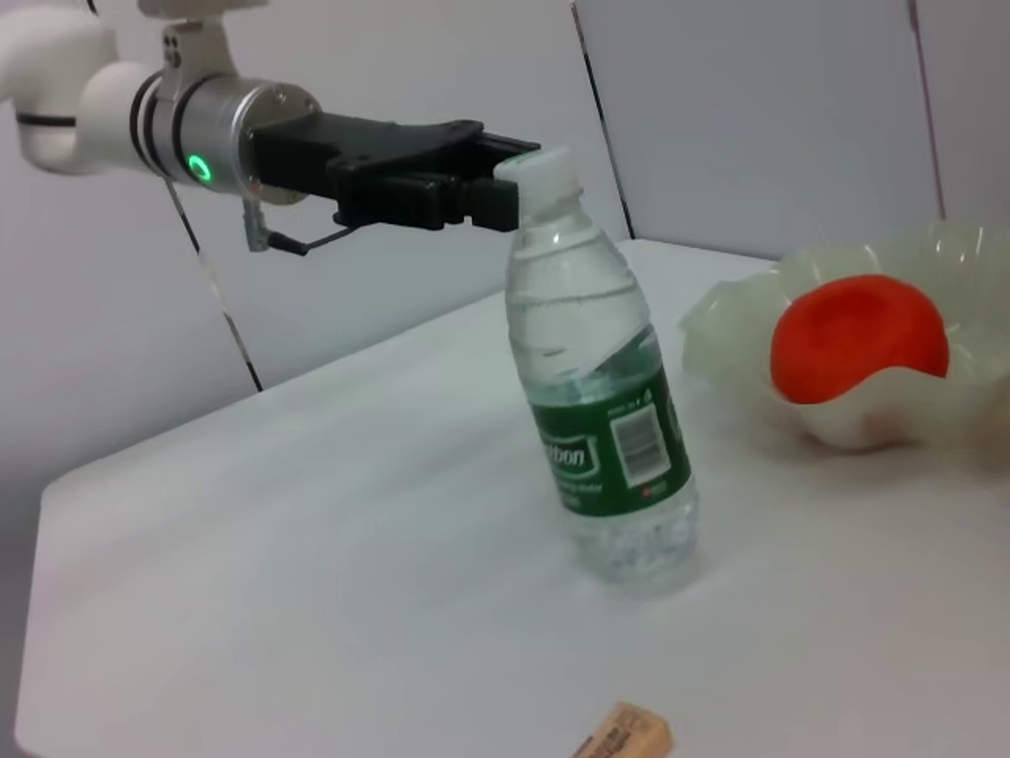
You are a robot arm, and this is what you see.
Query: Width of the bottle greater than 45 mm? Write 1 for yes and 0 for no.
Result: 1
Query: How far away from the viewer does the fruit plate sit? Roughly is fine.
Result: 568 mm
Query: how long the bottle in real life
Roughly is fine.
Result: 198 mm
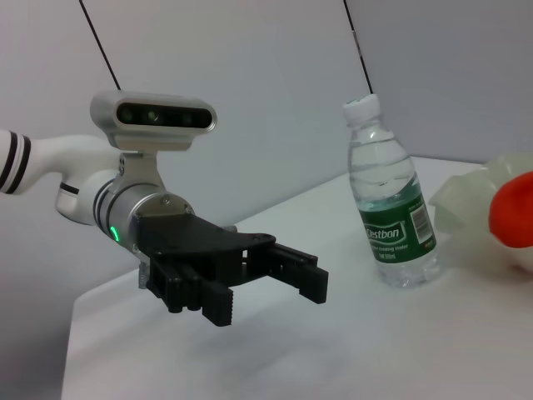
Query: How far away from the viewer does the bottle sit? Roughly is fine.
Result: 445 mm
